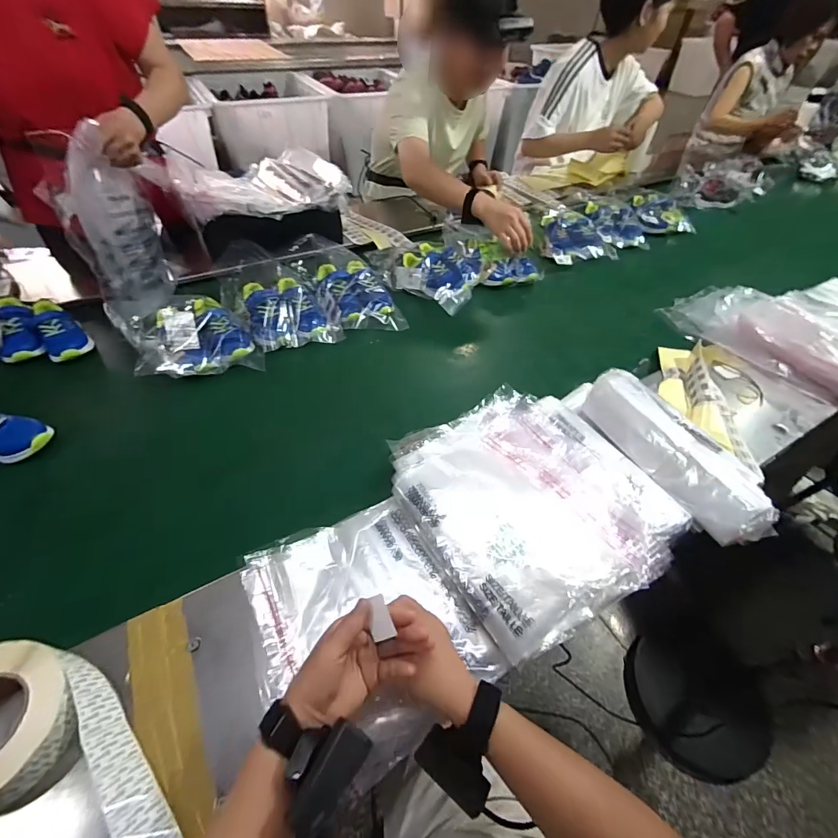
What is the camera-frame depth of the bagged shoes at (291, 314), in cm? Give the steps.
Opposite edges: (249, 328), (339, 328)
True size across the view ≈ 19.7 cm
Apparent size = 339 − 249 = 90 px
Focal length ≈ 400 px
Distance from the camera = focal length × true size / apparent size = 400 × 19.7 / 90 = 87.6 cm
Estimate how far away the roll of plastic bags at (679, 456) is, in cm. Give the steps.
Opposite edges: (593, 383), (770, 535)
True size across the view ≈ 34.2 cm
Apparent size = √((770 − 593)² + (535 − 383)²) = 233 px
Distance from the camera = focal length × true size / apparent size = 400 × 34.2 / 233 = 58.7 cm
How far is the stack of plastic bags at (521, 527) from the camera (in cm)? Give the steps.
Opposite edges: (473, 408), (605, 607)
True size across the view ≈ 34.5 cm
Apparent size = √((605 − 473)² + (607 − 408)²) = 239 px
Distance from the camera = focal length × true size / apparent size = 400 × 34.5 / 239 = 57.7 cm
